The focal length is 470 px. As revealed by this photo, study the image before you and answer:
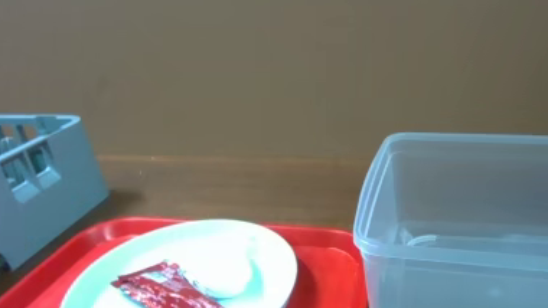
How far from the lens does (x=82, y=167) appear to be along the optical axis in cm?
56.7

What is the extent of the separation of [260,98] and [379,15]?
19.1 cm

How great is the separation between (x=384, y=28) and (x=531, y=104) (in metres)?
0.202

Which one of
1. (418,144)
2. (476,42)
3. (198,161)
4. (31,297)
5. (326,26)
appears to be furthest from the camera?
(198,161)

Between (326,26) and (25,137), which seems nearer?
(326,26)

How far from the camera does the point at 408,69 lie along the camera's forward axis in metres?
0.562

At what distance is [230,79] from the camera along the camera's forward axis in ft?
2.093

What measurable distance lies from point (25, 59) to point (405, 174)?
0.581m

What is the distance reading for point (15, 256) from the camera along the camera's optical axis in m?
0.480

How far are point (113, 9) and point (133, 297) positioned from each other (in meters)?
0.407

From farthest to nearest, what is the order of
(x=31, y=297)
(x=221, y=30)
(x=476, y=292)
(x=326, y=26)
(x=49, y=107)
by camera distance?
(x=49, y=107) > (x=221, y=30) > (x=326, y=26) > (x=31, y=297) > (x=476, y=292)

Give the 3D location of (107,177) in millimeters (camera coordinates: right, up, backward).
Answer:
(-218, -32, -660)

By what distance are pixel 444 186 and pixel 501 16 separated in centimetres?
23.6

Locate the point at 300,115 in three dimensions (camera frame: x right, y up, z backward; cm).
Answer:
(3.8, 5.1, -63.0)

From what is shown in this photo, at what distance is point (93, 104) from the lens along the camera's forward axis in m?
0.719

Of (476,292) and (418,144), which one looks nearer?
(476,292)

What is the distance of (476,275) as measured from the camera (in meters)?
0.243

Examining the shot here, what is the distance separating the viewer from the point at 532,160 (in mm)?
367

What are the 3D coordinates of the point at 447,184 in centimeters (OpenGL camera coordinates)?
(15.7, -2.8, -40.5)

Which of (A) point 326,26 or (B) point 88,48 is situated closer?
(A) point 326,26

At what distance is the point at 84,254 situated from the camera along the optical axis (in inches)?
18.97

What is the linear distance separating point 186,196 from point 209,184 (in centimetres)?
3.5

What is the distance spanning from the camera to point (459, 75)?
54.6 cm
